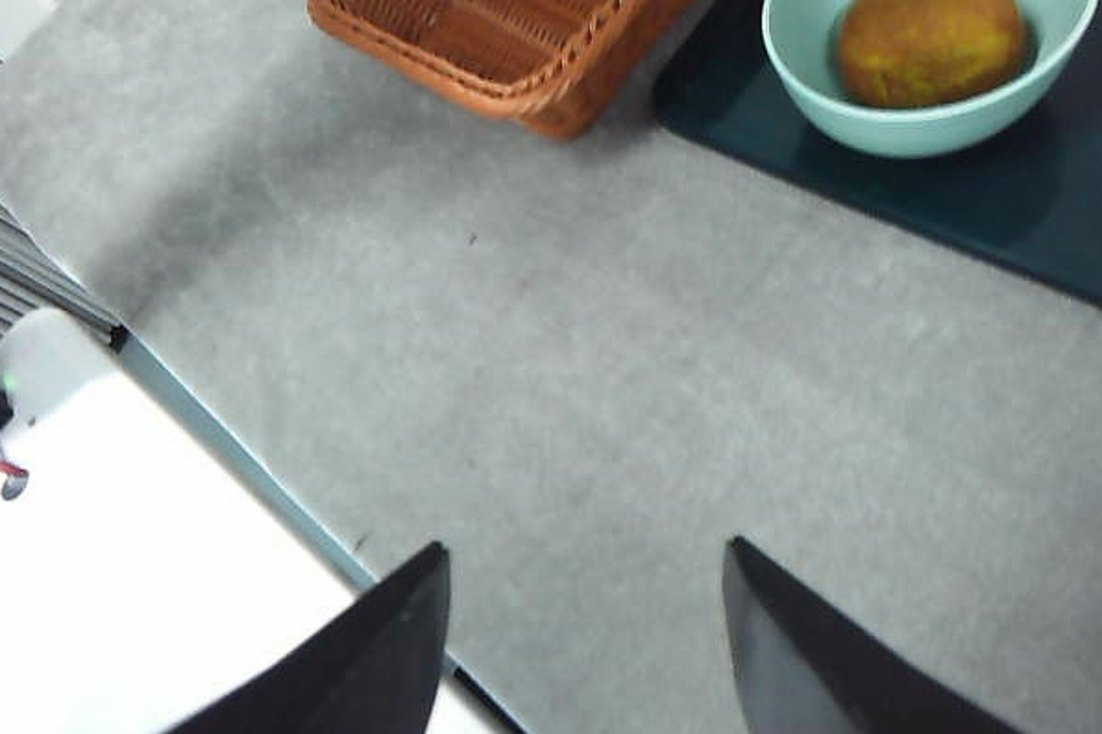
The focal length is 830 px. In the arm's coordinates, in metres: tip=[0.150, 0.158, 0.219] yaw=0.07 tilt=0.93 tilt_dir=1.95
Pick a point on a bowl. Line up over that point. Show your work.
Bowl: pixel (938, 128)
Where the gripper would land: (799, 716)
Offset right in the picture ≈ 0.081 m
Offset up in the picture ≈ 0.191 m
Picture right, in the arm's axes = (cos(yaw), sin(yaw)) = (cos(0.07), sin(0.07)) = (0.998, 0.070)
Picture up, in the arm's axes = (-sin(yaw), cos(yaw)) = (-0.070, 0.998)
Move = offset right × picture right + offset up × picture up = 0.081 × (0.998, 0.070) + 0.191 × (-0.070, 0.998) = (0.067, 0.196) m
Goal = tip + move = (0.150, 0.158) + (0.067, 0.196) = (0.217, 0.354) m
Distance to move = √(0.067² + 0.196²) = 0.207 m
Lined up already (within 0.02 m)? 0.207 ≥ 0.02, so no
